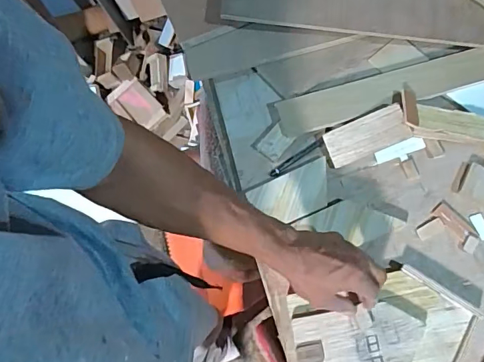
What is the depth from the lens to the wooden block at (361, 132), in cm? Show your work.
Edge pixels: (327, 153), (404, 120)
Real size across the line of sight ~ 12.8 cm
Size in pixels = sqrt((404 - 327)**2 + (153 - 120)**2) = 84 px
Focal length ~ 420 px
Depth = focal length * real size / size in pixels = 420 * 12.8 / 84 = 64.0 cm
